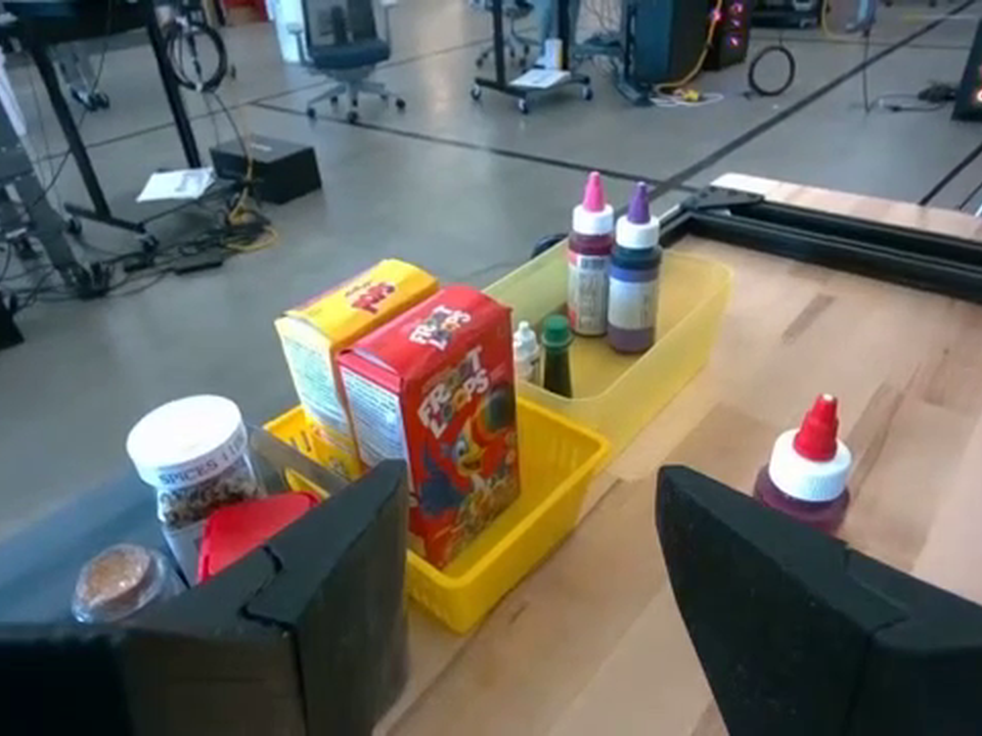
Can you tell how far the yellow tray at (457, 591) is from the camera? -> 265 millimetres
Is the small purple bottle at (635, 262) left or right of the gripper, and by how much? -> 95 millimetres right
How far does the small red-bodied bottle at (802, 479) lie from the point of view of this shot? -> 246 millimetres
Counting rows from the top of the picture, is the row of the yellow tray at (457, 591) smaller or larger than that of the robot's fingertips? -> larger
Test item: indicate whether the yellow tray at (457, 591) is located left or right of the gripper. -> left
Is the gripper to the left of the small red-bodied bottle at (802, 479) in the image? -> yes
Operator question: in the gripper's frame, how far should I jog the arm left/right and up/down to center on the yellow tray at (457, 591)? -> 17 millimetres left; 117 millimetres down
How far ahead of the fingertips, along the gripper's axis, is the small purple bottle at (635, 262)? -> 340 millimetres
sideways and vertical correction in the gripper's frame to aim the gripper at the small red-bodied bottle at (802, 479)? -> 112 millimetres right; 66 millimetres down
